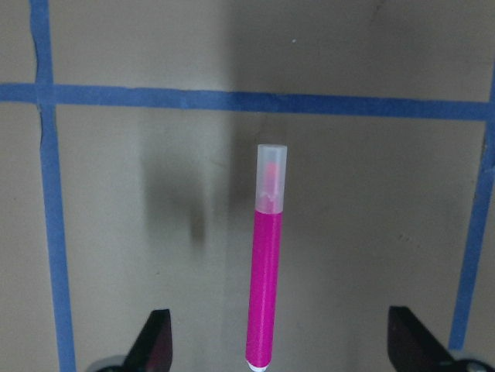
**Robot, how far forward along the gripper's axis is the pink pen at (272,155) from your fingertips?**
Approx. 3.9 cm.

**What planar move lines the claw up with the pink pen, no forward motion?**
Needs 0.0 cm left and 7.1 cm up to point at the pink pen.

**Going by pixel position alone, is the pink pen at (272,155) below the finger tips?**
No.

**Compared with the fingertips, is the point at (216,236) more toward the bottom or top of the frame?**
The point at (216,236) is nearer the top of the frame than the fingertips.

